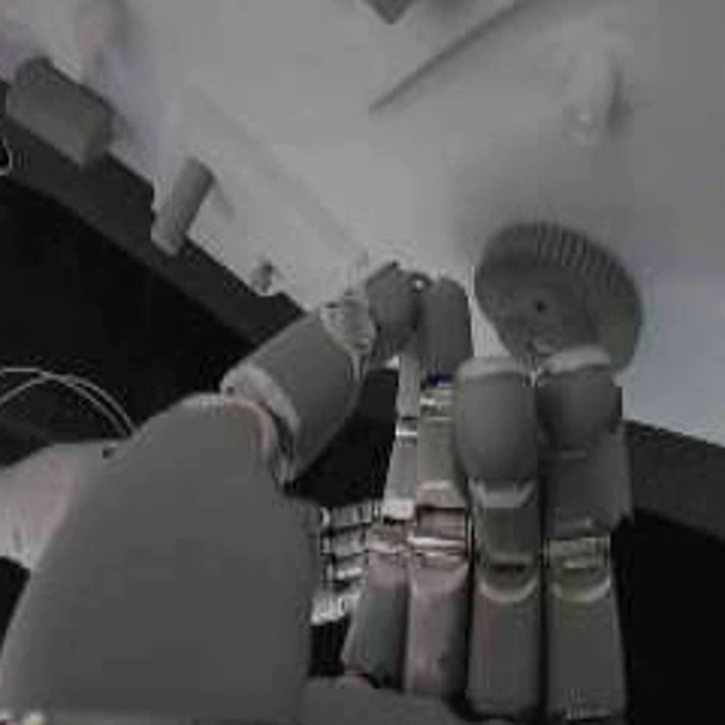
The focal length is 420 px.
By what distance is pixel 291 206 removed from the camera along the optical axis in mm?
175

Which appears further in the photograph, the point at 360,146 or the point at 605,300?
the point at 360,146

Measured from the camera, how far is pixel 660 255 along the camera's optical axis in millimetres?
97

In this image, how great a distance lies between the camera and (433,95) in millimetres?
103

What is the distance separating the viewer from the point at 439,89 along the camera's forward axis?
100 mm

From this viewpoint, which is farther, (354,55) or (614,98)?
(354,55)

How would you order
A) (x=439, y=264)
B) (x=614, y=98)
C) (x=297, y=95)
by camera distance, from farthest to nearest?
(x=439, y=264), (x=297, y=95), (x=614, y=98)

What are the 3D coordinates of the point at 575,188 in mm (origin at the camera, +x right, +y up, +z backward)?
(56, 38, -100)

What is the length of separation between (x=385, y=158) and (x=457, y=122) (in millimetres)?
33

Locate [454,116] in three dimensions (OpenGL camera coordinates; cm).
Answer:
(2.5, 5.3, -10.5)

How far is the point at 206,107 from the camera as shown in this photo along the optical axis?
0.152m

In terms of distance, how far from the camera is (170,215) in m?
0.170

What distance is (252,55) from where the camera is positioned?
4.72 inches

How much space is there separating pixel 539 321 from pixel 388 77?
0.072m

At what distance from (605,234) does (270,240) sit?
6.35 inches

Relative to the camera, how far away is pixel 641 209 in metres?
0.091

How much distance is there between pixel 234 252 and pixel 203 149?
0.103 m

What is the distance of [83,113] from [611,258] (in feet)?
0.783

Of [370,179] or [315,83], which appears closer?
[315,83]

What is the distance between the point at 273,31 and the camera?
4.25 inches

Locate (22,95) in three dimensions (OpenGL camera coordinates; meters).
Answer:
(-0.172, 0.122, -0.159)

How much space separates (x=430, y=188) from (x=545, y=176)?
4.0cm

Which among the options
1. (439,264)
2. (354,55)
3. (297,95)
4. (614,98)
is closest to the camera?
(614,98)
